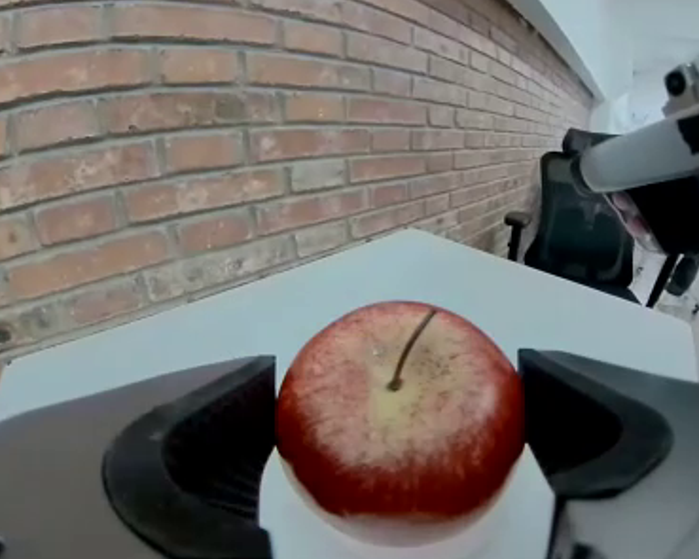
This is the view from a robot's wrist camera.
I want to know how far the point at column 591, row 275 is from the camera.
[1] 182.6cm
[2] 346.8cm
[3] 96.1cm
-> [3] 96.1cm
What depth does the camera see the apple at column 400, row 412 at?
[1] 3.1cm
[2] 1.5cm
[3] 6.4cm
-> [3] 6.4cm
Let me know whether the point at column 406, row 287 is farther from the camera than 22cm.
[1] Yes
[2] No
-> [1] Yes
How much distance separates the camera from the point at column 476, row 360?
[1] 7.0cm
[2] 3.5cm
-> [1] 7.0cm
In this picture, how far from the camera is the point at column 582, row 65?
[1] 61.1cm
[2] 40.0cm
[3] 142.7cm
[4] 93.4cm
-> [4] 93.4cm
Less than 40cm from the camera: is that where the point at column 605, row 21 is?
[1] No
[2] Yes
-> [1] No
